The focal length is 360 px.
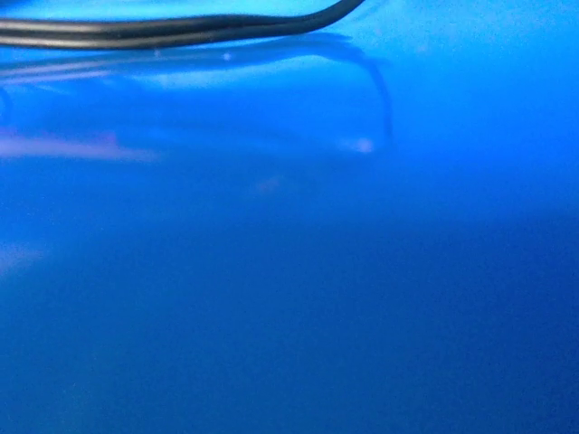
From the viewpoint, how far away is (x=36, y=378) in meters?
0.031

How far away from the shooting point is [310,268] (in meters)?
0.049

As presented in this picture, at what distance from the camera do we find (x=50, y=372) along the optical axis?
31 mm
